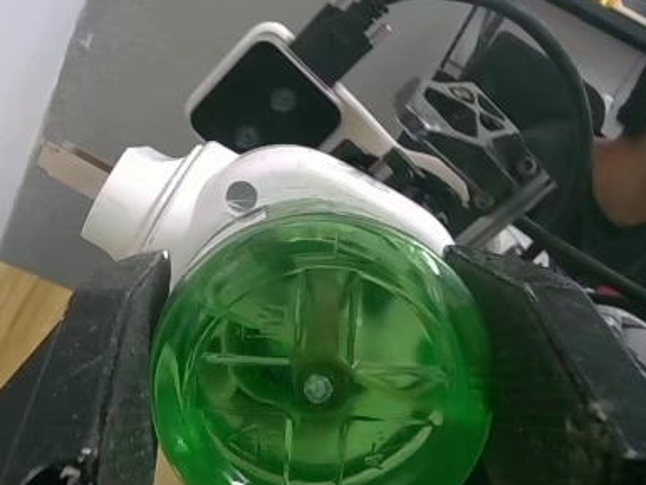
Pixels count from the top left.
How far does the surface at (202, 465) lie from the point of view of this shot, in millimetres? 86 millimetres
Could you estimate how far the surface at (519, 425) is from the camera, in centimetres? 7.8 centimetres
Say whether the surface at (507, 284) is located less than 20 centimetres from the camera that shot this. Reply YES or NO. YES
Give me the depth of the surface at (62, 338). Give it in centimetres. 7.0 centimetres
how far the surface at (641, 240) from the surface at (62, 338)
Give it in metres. 1.006 metres
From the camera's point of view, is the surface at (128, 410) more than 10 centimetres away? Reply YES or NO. NO
